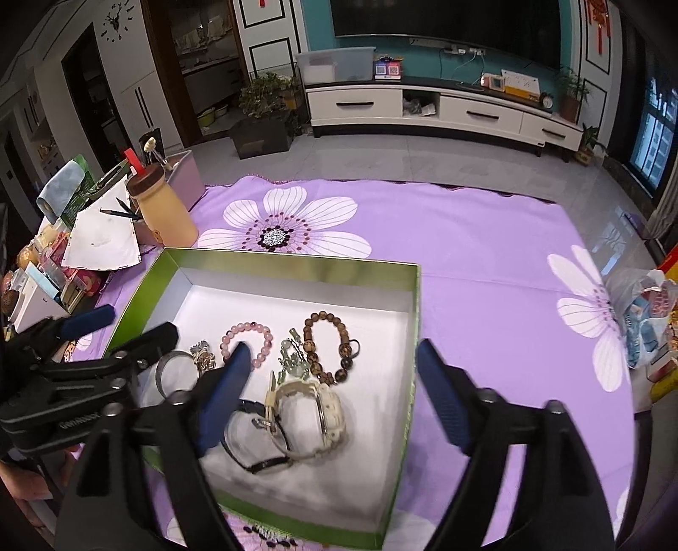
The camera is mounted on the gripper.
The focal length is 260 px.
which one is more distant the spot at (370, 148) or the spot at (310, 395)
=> The spot at (370, 148).
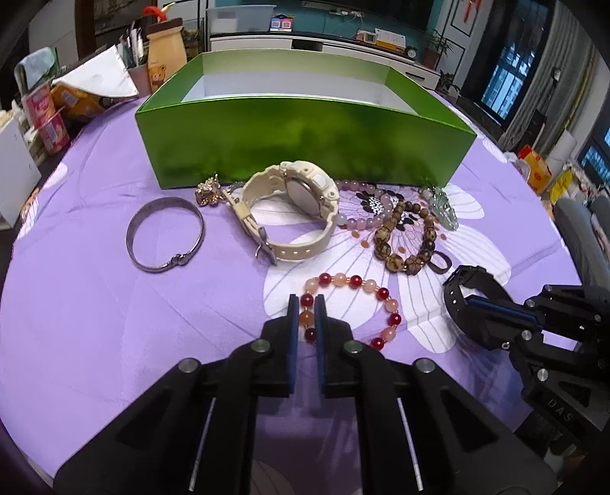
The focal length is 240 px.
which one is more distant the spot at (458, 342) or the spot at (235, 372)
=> The spot at (458, 342).
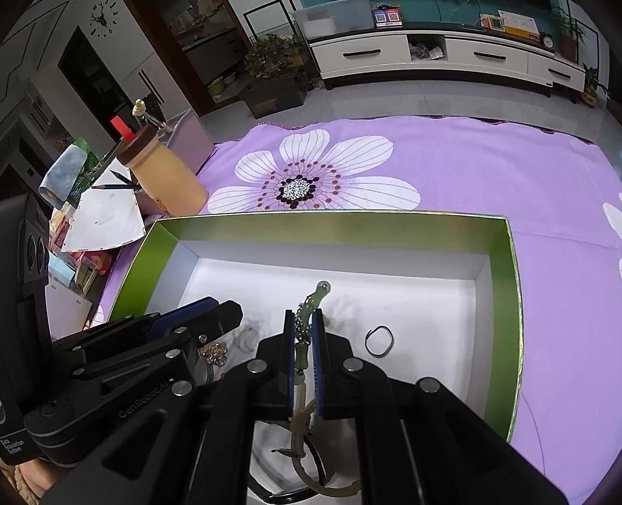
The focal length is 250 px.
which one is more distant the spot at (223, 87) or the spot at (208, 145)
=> The spot at (223, 87).
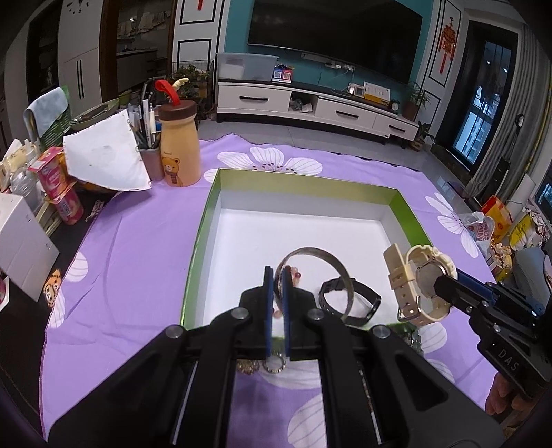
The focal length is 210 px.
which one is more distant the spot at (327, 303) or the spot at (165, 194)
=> The spot at (165, 194).
